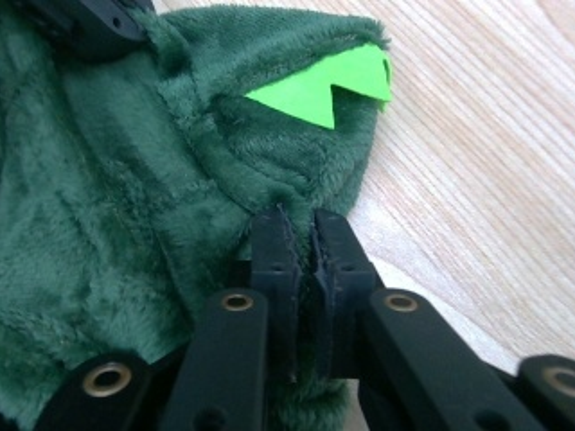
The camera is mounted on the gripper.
Query: Give me the range from the camera to the plush @ [63, 225]. Report lengths in m. Format: JSON
Result: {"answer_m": 0.081}
Query: Give me the range from the camera to the surface at [0, 114]. Report lengths in m. Format: JSON
Result: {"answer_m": 0.087}
Query: Give me the range from the camera to the lime felt spike @ [324, 85]. Report lengths in m. Format: JSON
Result: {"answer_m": 0.093}
Query: Give me the range from the camera to the surface at [225, 277]. Report lengths in m. Format: JSON
Result: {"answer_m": 0.086}
Query: Give me the range from the camera to the surface at [509, 164]. Report lengths in m. Format: JSON
Result: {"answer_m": 0.120}
Query: Give me the range from the camera to the surface at [44, 304]. Report lengths in m. Format: JSON
Result: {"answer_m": 0.075}
Query: Give the depth of the surface at [351, 189] relative to the camera. Report lengths in m. Format: JSON
Result: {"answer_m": 0.104}
